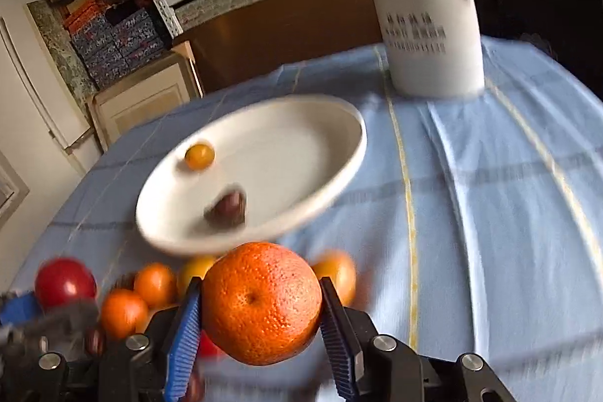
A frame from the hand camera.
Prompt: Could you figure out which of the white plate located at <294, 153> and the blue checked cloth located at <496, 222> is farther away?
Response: the white plate

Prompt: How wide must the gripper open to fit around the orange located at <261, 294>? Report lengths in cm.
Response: 4.2 cm

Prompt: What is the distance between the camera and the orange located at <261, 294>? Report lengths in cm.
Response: 9.8 cm

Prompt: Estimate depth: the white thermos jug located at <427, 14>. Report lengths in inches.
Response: 10.1 in

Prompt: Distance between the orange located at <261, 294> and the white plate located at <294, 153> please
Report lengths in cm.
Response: 26.0 cm

